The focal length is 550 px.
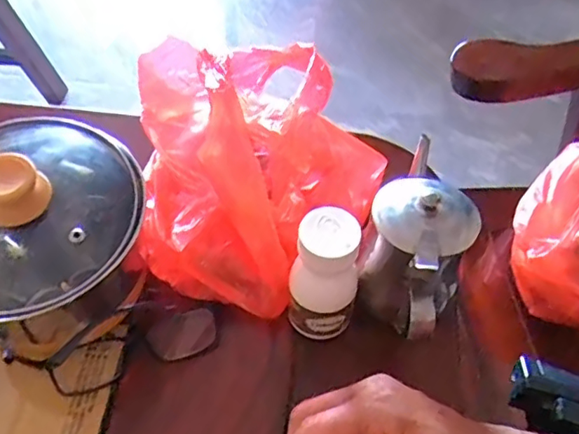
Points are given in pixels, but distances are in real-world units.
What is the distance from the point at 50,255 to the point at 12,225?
0.032m

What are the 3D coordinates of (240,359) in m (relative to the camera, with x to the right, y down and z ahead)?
(-0.038, 0.108, 0.421)

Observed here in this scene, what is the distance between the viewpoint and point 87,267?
38.0 cm

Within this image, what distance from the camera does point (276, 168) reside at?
0.431m

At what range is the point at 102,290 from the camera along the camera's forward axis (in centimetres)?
41.9

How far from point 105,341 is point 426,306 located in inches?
9.45

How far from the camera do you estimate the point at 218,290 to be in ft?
1.406

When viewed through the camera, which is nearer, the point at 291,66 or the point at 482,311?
the point at 291,66

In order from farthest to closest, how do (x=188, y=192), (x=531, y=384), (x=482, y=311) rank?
(x=482, y=311), (x=188, y=192), (x=531, y=384)

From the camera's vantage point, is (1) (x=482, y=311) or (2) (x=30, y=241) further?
(1) (x=482, y=311)

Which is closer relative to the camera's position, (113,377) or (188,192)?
(113,377)

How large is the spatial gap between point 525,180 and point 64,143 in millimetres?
1072

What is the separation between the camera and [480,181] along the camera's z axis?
1300 mm

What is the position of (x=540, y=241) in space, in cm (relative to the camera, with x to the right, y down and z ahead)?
(30.0, 2.9, 66.3)

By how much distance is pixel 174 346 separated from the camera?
1.384ft

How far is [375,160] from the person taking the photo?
502 millimetres

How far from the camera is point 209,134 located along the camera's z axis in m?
0.406

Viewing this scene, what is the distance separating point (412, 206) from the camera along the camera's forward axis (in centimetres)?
37.0

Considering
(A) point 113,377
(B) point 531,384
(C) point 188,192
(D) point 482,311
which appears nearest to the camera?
(B) point 531,384

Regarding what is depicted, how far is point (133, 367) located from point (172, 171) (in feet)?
0.531

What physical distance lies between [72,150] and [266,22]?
159.3 centimetres

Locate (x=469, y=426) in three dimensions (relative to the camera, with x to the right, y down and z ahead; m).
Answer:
(0.110, 0.128, 0.339)

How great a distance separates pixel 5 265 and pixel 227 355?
168 mm
